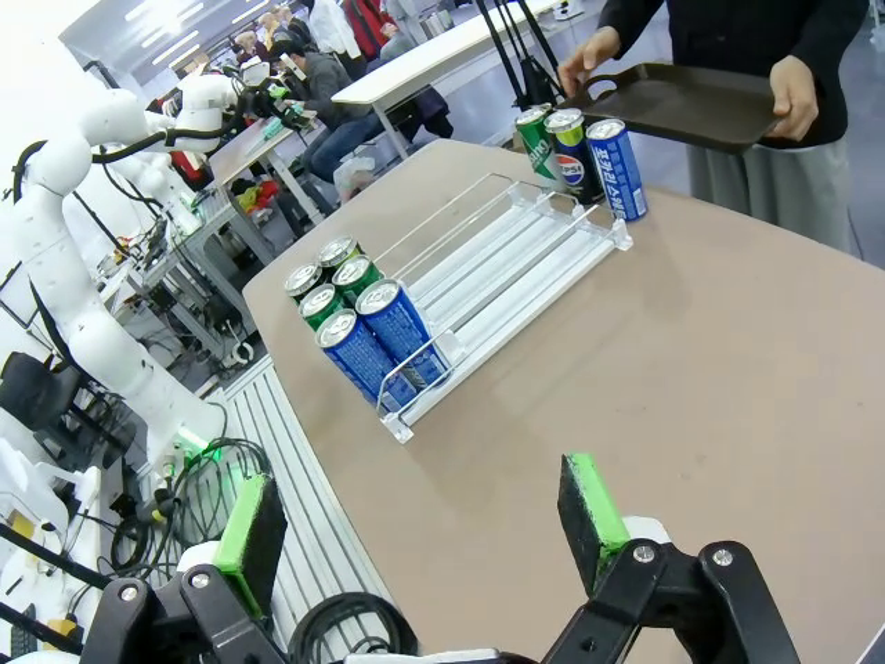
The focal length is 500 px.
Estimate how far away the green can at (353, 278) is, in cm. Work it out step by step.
Real size ≈ 4.7 cm
Endpoints: (341, 291), (371, 263)
Size in the image = √((371 − 341)² + (291 − 263)²) = 41 px
Distance from the camera = focal length × real size ÷ size in the image = 500 × 4.7 ÷ 41 = 57.3 cm
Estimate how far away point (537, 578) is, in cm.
38.6
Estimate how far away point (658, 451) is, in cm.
41.1
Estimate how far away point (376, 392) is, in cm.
53.8
